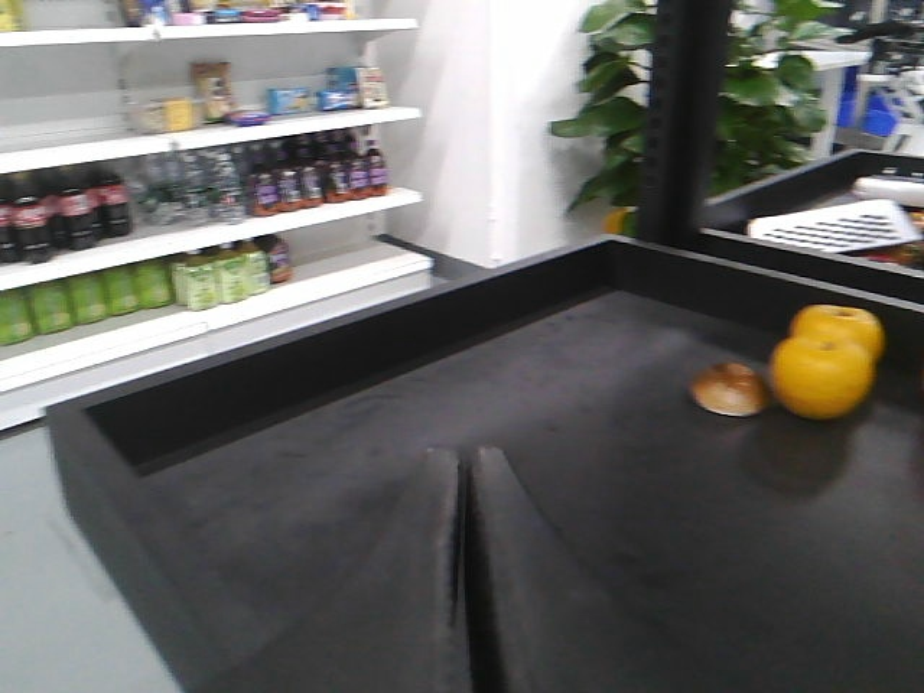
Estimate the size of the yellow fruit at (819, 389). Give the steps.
Real size ≈ 7.2 cm
Edges: (816, 417), (825, 340)
Size in pixels = √((825 - 816)² + (417 - 340)²) = 78 px
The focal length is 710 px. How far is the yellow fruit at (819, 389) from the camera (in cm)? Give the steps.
Distance from the camera = focal length · real size / size in pixels = 710 · 7.2 / 78 = 65.5 cm
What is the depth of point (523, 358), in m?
0.792
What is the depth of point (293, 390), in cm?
70.8
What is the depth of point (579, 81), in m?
2.473
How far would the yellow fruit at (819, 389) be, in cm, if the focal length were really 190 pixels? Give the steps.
Distance from the camera = focal length · real size / size in pixels = 190 · 7.2 / 78 = 17.5 cm
